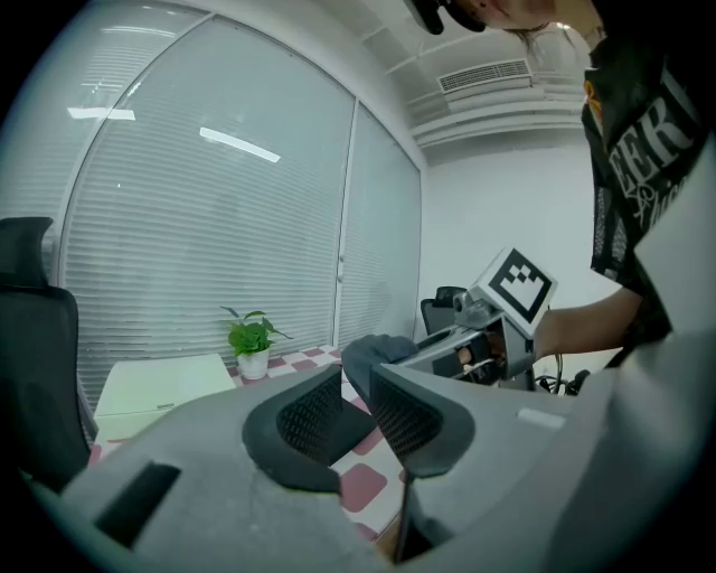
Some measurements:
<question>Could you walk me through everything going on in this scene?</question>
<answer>A gripper reaches over a table with a pink and white checkered covering, where a green plant in a white pot and a pale box-like object sit. On the right, a person in a black shirt with white lettering holds a device topped with a black and white marker. Behind the table are glass panels with blinds, and there are dark office chairs in the room.</answer>
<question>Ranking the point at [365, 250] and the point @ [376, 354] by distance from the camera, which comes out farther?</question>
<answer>the point at [365, 250]</answer>
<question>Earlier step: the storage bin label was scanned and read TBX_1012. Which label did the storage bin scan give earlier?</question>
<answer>TBX_1012</answer>
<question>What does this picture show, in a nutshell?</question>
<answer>It shows a gripper's view of an office-like room with a checkered table, a potted plant and a person holding a device with a square marker on it.</answer>
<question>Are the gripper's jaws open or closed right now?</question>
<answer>The gripper is open, with a gap between its jaws.</answer>
